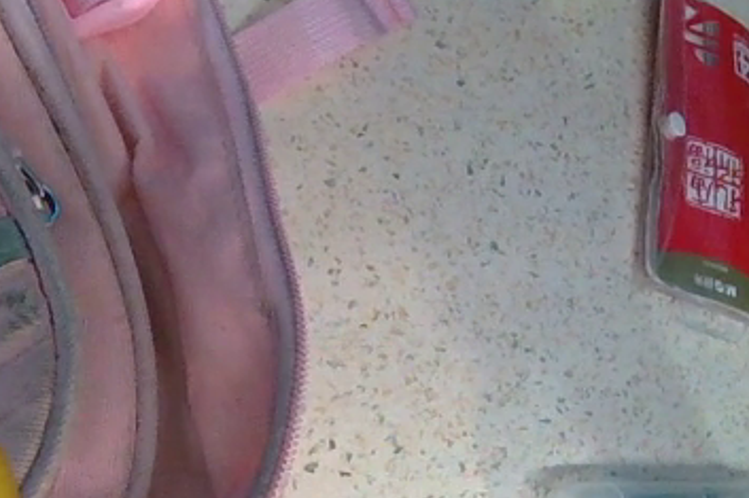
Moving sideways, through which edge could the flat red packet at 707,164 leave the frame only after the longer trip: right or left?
Left.
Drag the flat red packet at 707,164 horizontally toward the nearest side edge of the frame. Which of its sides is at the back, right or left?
Left.
